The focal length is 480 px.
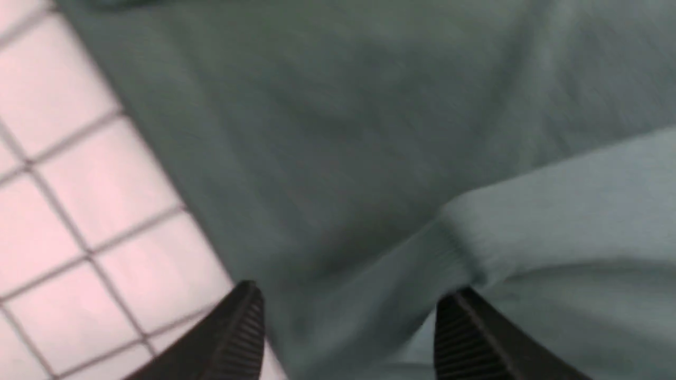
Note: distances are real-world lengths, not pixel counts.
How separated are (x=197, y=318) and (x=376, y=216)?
0.274ft

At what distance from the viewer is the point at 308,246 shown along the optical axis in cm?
18.2

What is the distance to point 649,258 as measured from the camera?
0.561 feet

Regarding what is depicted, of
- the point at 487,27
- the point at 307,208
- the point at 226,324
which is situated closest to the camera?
the point at 226,324

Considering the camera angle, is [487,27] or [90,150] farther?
[90,150]

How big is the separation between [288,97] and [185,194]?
0.054 m

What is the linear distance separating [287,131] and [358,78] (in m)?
0.032

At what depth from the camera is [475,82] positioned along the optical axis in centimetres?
16.3

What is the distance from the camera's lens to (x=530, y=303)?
0.586ft

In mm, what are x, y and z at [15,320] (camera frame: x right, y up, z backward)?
(-135, -52, -199)

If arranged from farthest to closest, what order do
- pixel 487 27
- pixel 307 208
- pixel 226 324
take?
pixel 307 208 > pixel 487 27 > pixel 226 324

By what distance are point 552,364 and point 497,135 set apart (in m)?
0.102

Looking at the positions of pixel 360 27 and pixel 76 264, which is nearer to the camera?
pixel 360 27

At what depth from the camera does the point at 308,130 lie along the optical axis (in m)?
0.171

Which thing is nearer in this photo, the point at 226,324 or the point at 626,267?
the point at 226,324

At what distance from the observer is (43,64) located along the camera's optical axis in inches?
6.81

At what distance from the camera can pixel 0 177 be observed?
18.5cm

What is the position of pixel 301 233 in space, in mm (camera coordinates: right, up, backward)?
(-15, -14, -181)

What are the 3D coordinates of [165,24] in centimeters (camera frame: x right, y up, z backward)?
(-6.0, 5.9, -16.6)

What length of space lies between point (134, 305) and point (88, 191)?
0.160 ft

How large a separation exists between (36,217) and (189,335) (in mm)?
136

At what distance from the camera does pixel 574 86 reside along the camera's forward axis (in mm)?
161

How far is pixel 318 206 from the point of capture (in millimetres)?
178
